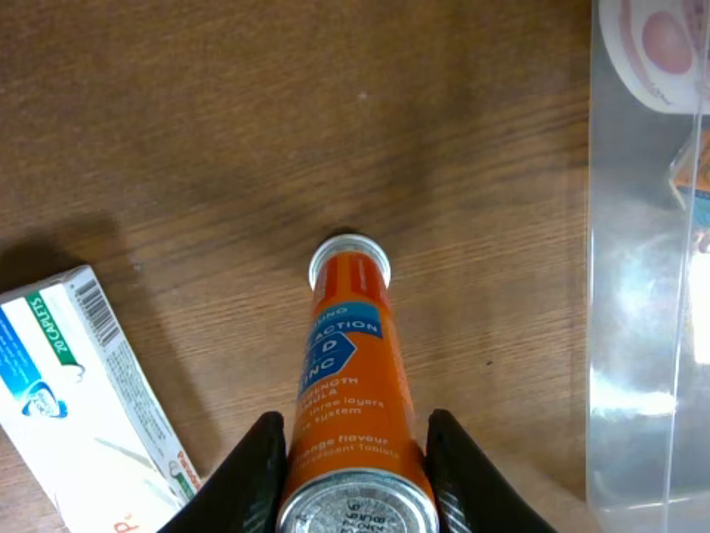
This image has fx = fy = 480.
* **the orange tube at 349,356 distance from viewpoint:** 11 cm
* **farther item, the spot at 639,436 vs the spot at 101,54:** the spot at 639,436
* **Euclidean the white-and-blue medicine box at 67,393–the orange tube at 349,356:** 14 cm
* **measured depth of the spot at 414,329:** 22 cm
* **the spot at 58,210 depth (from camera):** 20 cm
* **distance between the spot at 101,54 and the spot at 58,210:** 7 cm
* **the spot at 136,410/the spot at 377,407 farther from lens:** the spot at 136,410
